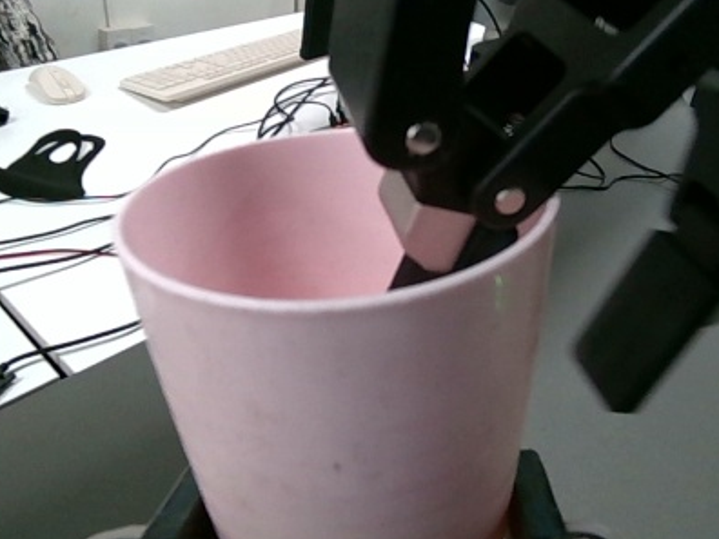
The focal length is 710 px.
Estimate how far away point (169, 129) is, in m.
1.04
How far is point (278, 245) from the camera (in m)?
0.14
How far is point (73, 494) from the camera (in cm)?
54.1
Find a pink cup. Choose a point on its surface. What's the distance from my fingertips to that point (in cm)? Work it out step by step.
Where the fingertips would meet: at (370, 515), depth ~ 16.4 cm
Pink cup: at (349, 412), depth ~ 9.3 cm
Ahead = object depth - fingertip depth = 9.3 - 16.4 = -7.1 cm
Right of the fingertips ~ 0.2 cm
Down from the fingertips ~ -4.1 cm
Straight-line distance = sqrt(ahead**2 + right**2 + down**2) = sqrt((-7.1)**2 + 0.2**2 + (-4.1)**2) = 8.2 cm
